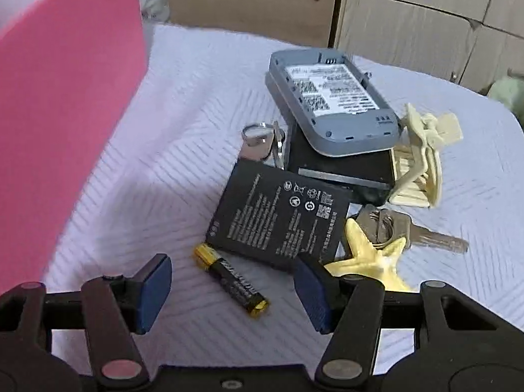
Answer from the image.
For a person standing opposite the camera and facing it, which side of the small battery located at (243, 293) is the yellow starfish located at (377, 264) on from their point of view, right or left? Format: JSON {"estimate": "left"}
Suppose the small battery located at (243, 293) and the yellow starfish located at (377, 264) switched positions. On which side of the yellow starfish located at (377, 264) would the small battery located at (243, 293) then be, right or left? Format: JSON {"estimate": "right"}
